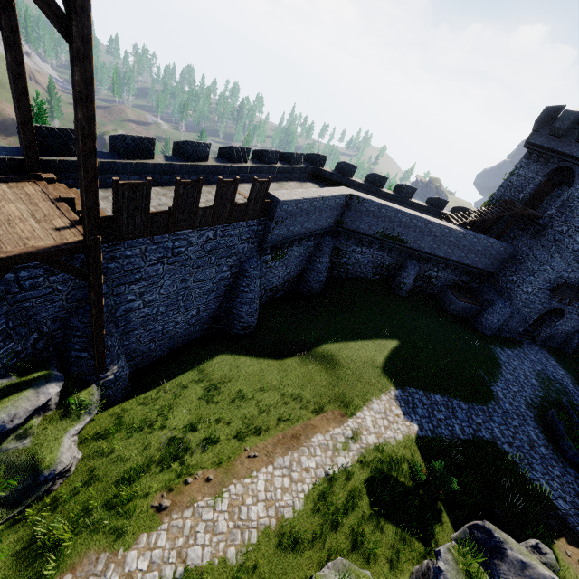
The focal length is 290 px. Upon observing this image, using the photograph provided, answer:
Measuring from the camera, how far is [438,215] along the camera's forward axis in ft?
88.3

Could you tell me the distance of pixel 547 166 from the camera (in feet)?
80.3

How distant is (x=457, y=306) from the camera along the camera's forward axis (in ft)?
85.9

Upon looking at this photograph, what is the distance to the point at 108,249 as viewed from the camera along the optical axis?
9797 mm

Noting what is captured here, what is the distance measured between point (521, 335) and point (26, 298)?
36.1 metres

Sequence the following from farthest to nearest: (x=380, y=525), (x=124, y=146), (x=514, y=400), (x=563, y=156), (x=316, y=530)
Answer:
(x=563, y=156) → (x=514, y=400) → (x=124, y=146) → (x=380, y=525) → (x=316, y=530)

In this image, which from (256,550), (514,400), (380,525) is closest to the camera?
(256,550)

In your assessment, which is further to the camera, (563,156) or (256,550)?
(563,156)

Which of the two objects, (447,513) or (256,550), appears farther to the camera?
(447,513)

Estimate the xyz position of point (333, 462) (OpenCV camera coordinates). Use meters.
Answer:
(1.82, 7.19, 12.01)

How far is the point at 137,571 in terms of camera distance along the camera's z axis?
787 centimetres

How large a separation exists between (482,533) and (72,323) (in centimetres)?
1654

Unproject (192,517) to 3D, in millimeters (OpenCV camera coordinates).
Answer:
(-3086, 7221, 9188)

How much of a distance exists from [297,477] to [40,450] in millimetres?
8631

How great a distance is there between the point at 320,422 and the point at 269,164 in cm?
1573

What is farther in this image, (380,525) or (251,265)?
(251,265)

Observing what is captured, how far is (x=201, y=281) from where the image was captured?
14742 mm

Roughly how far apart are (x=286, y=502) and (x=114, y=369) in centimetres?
846

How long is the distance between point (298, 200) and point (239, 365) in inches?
390

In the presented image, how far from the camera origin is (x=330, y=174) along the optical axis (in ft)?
77.6

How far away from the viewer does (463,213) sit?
25.0 m

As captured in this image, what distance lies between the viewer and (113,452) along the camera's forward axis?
10.6 m

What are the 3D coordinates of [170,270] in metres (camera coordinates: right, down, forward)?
(-5.19, -0.81, 12.63)
